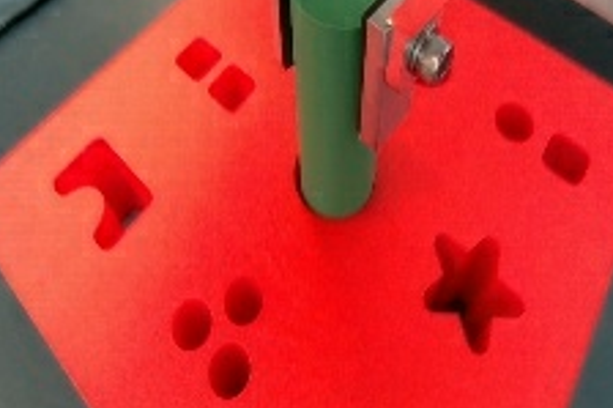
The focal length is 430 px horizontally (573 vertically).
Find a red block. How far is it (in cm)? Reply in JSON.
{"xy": [228, 338], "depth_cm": 15.6}
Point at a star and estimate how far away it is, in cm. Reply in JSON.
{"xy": [469, 286], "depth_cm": 18.8}
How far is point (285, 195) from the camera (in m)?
0.181
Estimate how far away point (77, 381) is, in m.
0.149
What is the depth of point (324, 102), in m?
0.136
